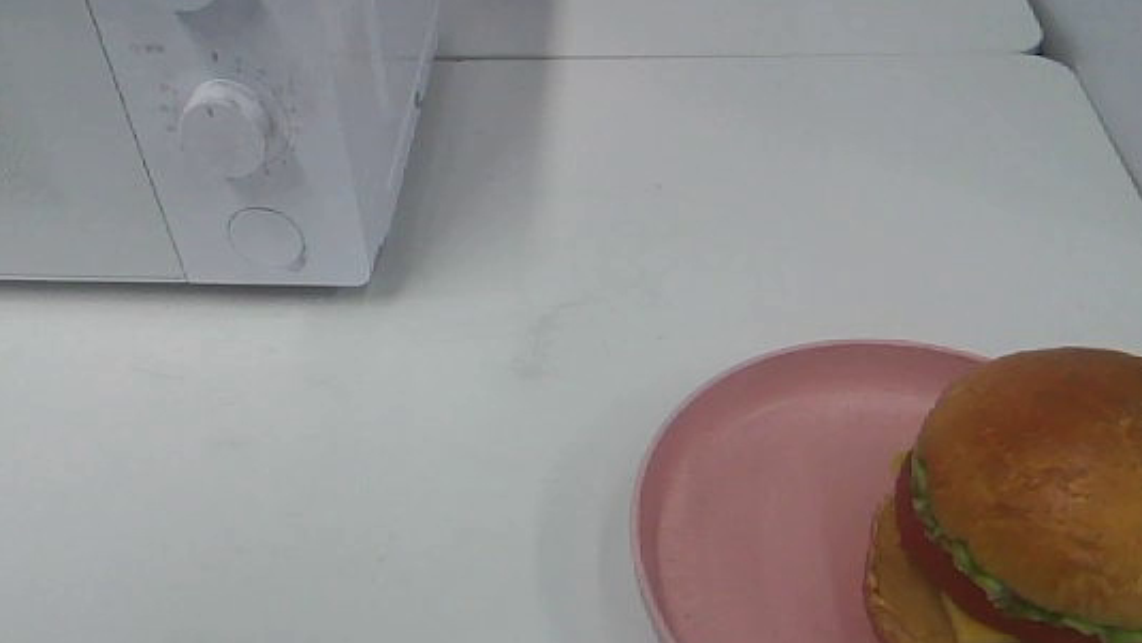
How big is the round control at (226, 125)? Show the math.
Physical span ≈ 3.9 cm
Opposite edges: (215, 173), (237, 84)
Apparent span = √((237 − 215)² + (173 − 84)²) = 92 px
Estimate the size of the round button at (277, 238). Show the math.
Physical span ≈ 3.5 cm
Opposite edges: (230, 234), (304, 241)
Apparent span = √((304 − 230)² + (241 − 234)²) = 74 px
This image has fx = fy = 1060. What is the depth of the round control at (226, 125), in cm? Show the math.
Distance = focal length × physical span ÷ apparent span = 1060 × 3.9 ÷ 92 = 44.9 cm
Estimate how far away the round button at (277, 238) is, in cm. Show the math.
Distance = focal length × physical span ÷ apparent span = 1060 × 3.5 ÷ 74 = 50.1 cm
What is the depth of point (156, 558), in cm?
43.8
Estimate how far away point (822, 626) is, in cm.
39.7
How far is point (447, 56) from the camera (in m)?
0.70
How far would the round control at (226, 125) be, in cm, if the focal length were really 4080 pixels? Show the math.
Distance = focal length × physical span ÷ apparent span = 4080 × 3.9 ÷ 92 = 173.0 cm
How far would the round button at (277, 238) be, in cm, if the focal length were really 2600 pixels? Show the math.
Distance = focal length × physical span ÷ apparent span = 2600 × 3.5 ÷ 74 = 123.0 cm
